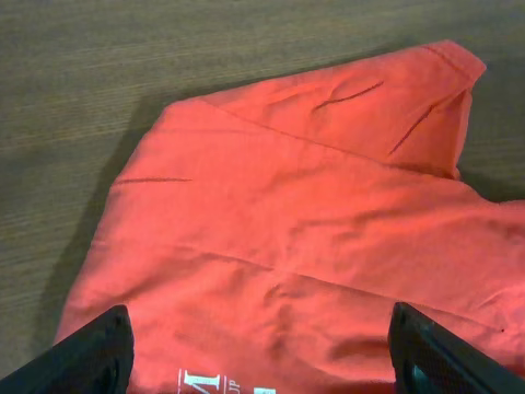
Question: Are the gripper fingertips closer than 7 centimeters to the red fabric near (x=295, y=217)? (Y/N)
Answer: N

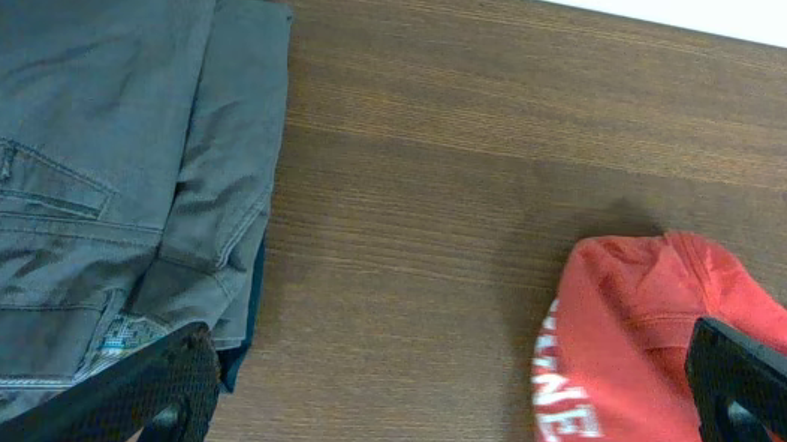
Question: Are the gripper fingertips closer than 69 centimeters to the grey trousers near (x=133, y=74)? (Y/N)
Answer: Y

